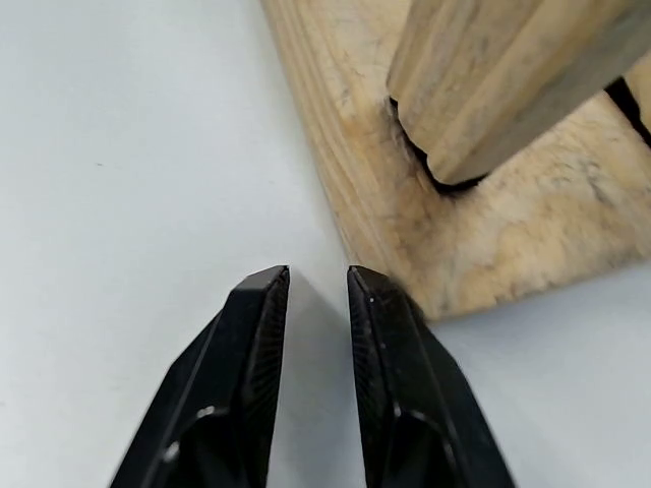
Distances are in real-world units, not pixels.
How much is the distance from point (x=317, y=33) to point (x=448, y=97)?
~71 mm.
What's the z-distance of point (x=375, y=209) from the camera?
~87 mm.
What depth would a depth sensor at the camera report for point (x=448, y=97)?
~66 mm.
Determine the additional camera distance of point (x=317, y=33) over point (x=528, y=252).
~28 mm.
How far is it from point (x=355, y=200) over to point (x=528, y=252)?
~49 mm.
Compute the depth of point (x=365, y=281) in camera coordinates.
~73 mm.
